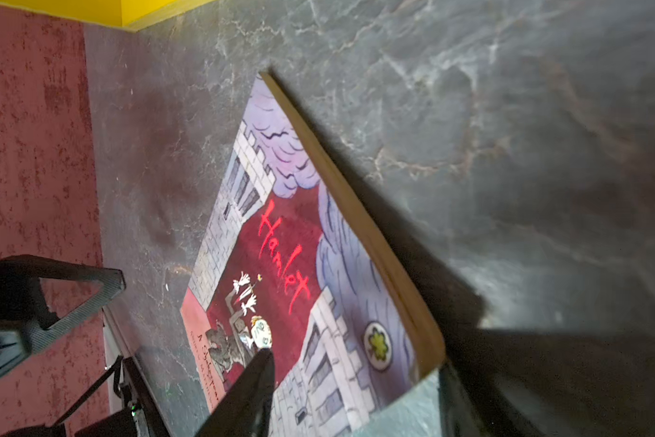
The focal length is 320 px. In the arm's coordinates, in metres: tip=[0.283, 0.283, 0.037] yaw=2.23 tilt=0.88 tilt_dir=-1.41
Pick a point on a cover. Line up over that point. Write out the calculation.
Cover: pixel (295, 255)
Where the gripper would land: (366, 358)
Offset right in the picture ≈ -0.043 m
Offset up in the picture ≈ 0.022 m
Picture right, in the arm's axes = (cos(yaw), sin(yaw)) = (cos(2.23), sin(2.23)) = (-0.612, 0.790)
Picture up, in the arm's axes = (-sin(yaw), cos(yaw)) = (-0.790, -0.612)
Move = offset right * picture right + offset up * picture up = -0.043 * (-0.612, 0.790) + 0.022 * (-0.790, -0.612) = (0.009, -0.047) m
Target = tip + move = (0.283, 0.283) + (0.009, -0.047) = (0.292, 0.236) m
Length of the move = sqrt(0.009^2 + (-0.047)^2) = 0.048 m
Lined up already (within 0.02 m)? 0.048 >= 0.02, so no
